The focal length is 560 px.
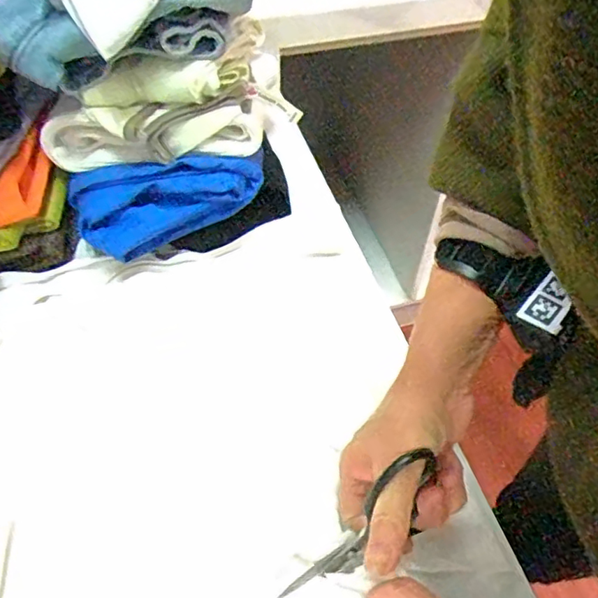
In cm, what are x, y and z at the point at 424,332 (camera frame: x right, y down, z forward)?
(7.5, 2.0, 33.4)

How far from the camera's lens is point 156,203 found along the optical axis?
48.7cm

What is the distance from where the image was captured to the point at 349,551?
13.16 inches

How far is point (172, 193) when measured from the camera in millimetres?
489

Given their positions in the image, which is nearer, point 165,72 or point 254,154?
point 165,72

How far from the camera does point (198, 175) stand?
49.1 cm

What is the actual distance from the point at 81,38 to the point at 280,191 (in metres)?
0.207

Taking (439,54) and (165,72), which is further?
(439,54)

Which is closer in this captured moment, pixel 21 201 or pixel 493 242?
pixel 493 242

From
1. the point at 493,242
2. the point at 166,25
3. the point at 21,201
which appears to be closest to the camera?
the point at 493,242

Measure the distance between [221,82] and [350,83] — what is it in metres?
0.382

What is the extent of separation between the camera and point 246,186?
0.503 m

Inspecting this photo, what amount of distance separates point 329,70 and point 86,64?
15.70 inches

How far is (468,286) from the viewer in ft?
1.091

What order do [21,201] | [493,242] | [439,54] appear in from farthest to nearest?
[439,54]
[21,201]
[493,242]

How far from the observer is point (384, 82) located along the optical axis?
0.820m

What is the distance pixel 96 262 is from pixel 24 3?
215mm

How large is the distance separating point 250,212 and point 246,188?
3.3 centimetres

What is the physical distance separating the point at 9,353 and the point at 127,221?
15.1 centimetres

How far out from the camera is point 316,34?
705mm

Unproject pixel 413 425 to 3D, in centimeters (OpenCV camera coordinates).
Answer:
(6.7, 7.4, 32.7)

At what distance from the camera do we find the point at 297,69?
734mm

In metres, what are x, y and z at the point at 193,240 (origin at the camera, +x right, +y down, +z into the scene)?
(-0.101, -0.056, 0.533)
